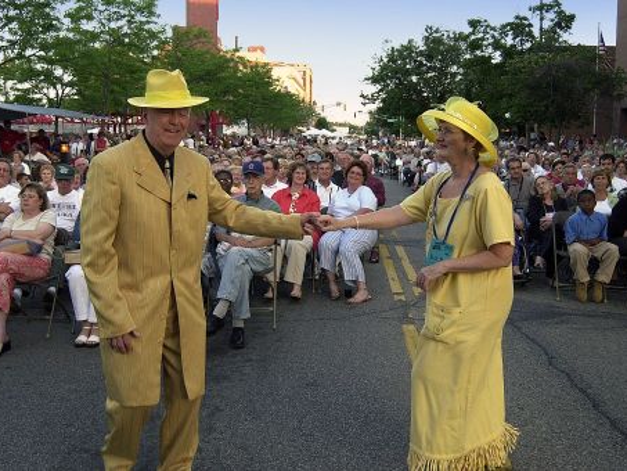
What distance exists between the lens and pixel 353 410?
4941mm

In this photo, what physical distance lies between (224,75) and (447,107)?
35576mm

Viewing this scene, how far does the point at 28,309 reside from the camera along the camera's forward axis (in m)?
8.13

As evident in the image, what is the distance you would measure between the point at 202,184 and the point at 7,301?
3665 millimetres

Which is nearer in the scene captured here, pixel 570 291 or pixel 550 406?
pixel 550 406

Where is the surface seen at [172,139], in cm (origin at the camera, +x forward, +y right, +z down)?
(350, -63, -43)

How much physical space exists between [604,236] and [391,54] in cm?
3939

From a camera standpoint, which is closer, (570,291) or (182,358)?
(182,358)

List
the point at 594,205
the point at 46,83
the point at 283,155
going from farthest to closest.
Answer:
the point at 46,83 > the point at 283,155 > the point at 594,205

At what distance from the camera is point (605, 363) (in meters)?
6.05

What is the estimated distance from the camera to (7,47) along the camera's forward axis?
63.7 ft

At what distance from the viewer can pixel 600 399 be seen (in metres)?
5.16

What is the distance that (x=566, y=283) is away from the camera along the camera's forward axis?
30.9 feet

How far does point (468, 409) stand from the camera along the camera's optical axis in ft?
11.4

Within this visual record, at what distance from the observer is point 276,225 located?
4.10m

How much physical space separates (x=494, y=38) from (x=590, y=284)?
29.0 m

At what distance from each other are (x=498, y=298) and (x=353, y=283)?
517cm

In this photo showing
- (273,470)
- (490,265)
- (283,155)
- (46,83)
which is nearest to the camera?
(490,265)

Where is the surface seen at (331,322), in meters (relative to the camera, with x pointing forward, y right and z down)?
(7.52, 0.17, 0.84)

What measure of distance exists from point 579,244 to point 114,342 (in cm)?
661

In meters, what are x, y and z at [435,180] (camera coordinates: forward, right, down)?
(3.89, 0.61, -0.27)

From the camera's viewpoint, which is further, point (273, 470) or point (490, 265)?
point (273, 470)

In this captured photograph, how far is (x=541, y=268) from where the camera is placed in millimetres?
10346
